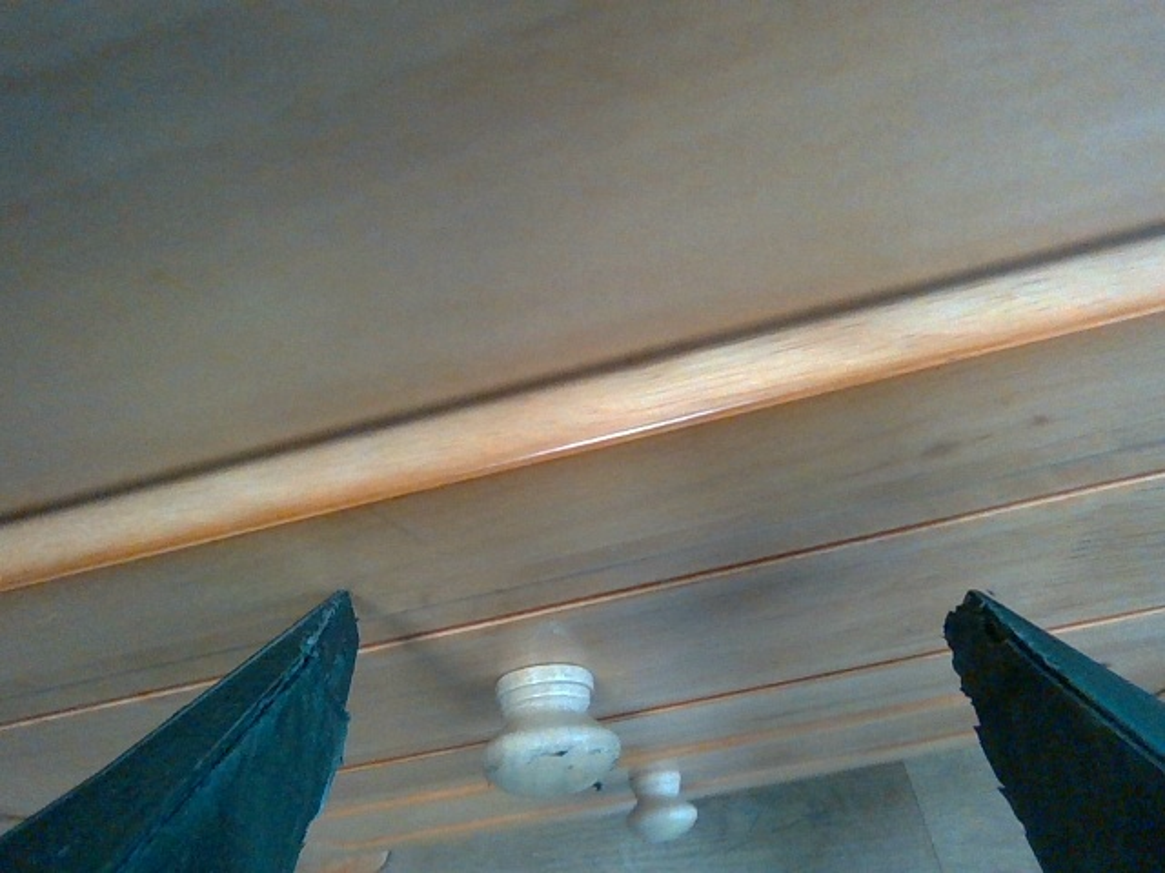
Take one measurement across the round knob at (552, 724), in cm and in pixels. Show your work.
Real span ≈ 2.3 cm
Endpoints: (552, 664), (552, 795)
Span in the image = 795 - 664 = 131 px
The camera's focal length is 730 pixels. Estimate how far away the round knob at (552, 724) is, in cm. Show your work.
Depth = focal length × real span / span in the image = 730 × 2.3 / 131 = 12.8 cm
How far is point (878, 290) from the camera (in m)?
0.076
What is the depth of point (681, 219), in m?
0.065
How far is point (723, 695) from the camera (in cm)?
16.0
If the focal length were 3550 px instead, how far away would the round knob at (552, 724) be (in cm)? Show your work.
Depth = focal length × real span / span in the image = 3550 × 2.3 / 131 = 62.3 cm
